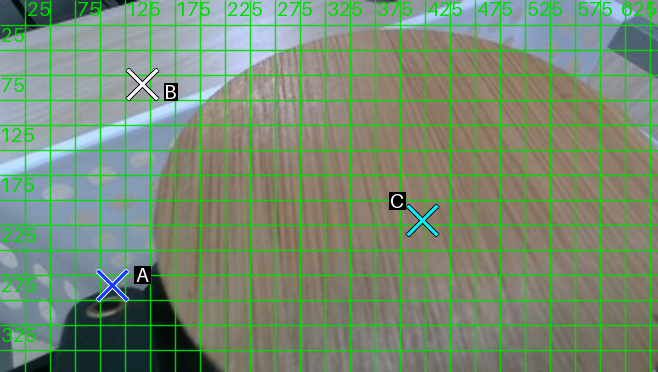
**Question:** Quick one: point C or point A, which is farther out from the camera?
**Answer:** point A

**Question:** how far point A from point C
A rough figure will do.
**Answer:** 17cm

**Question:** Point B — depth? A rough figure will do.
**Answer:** 27cm

